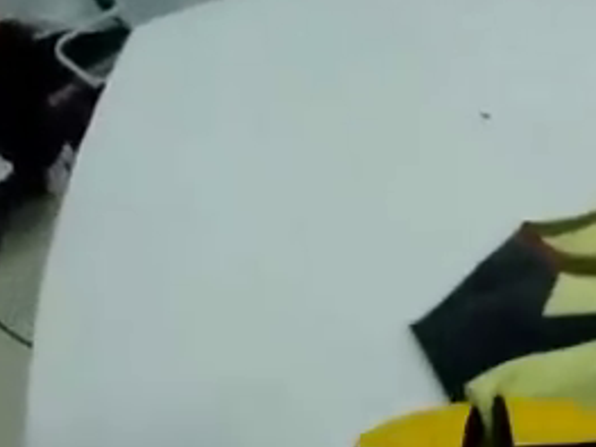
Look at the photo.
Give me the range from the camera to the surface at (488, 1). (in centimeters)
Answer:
63.7
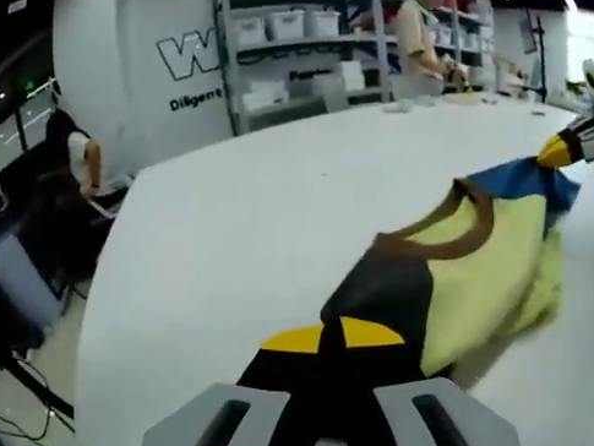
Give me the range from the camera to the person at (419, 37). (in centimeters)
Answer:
116.8
